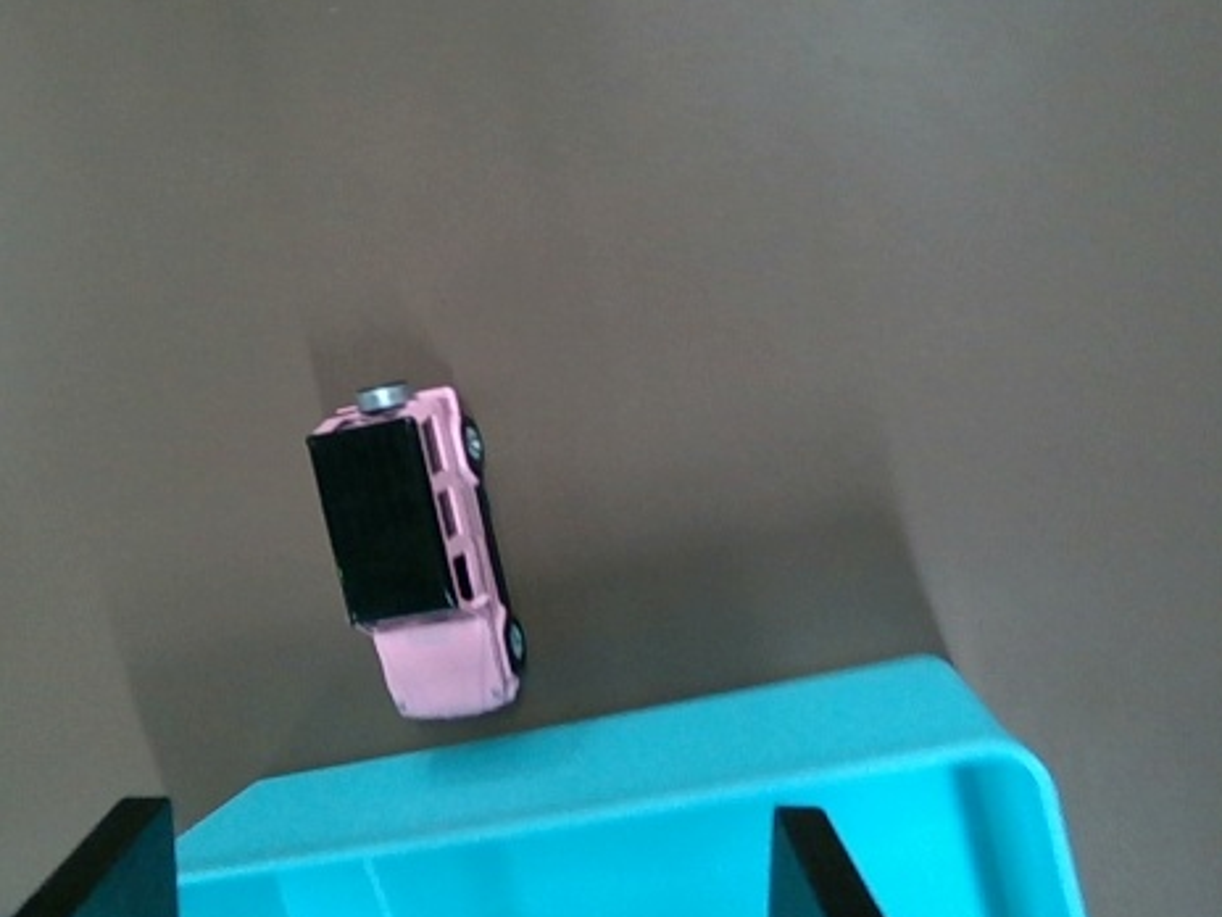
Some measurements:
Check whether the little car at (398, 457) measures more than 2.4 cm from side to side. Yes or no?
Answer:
Yes
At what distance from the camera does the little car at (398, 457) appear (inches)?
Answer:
About 13.9 in
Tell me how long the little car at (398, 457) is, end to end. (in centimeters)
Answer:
About 12.7 cm
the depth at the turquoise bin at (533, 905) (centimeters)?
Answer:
About 42.1 cm
